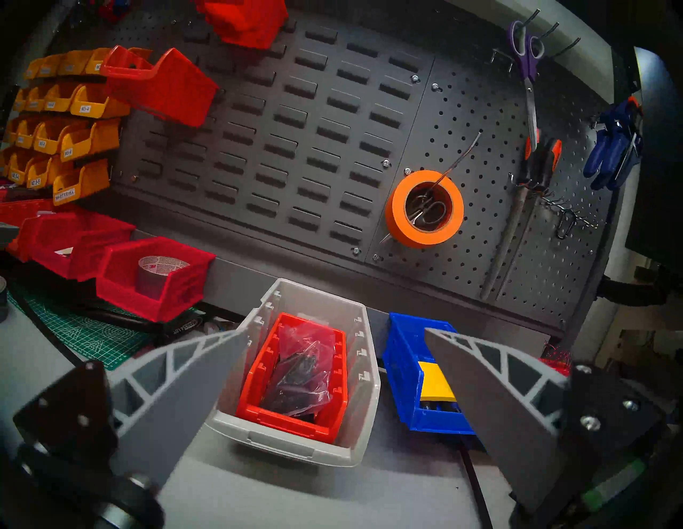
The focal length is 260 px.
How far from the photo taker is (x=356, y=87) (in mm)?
398

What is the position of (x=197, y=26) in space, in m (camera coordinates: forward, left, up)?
(0.371, 0.249, 0.422)

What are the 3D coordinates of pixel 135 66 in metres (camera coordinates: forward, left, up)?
(0.289, 0.286, 0.279)

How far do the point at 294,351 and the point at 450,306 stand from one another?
301 mm

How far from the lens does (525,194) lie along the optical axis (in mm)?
399

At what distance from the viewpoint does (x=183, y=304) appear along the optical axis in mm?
362

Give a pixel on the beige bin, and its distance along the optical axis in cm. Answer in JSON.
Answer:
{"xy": [296, 443], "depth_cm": 21.7}

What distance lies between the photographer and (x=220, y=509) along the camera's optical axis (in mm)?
195

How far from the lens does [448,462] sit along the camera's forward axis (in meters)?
0.341

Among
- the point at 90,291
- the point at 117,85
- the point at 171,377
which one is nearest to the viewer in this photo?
the point at 171,377

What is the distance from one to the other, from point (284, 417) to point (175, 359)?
218 mm

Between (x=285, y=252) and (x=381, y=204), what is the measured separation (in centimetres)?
20.2

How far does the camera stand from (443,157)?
16.44 inches

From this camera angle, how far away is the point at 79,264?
304mm

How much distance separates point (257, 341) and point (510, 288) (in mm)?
447

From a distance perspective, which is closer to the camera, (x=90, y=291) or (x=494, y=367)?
(x=494, y=367)

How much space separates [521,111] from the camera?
1.314ft

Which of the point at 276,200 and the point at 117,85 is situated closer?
the point at 117,85
